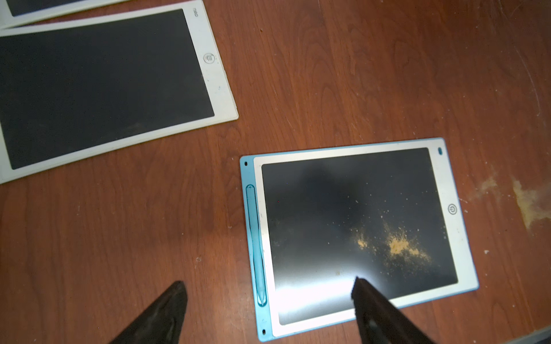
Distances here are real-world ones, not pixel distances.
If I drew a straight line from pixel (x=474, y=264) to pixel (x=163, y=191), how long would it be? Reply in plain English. They're about 39.7 cm apart.
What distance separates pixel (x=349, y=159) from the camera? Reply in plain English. Somewhere near 24.7 cm.
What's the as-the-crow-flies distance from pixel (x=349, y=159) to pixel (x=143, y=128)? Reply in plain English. Close to 24.8 cm.
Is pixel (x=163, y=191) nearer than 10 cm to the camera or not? no
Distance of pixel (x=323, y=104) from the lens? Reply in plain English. Roughly 25.6 cm.
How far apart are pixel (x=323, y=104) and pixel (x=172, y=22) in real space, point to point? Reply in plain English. Straight line: 21.4 cm.
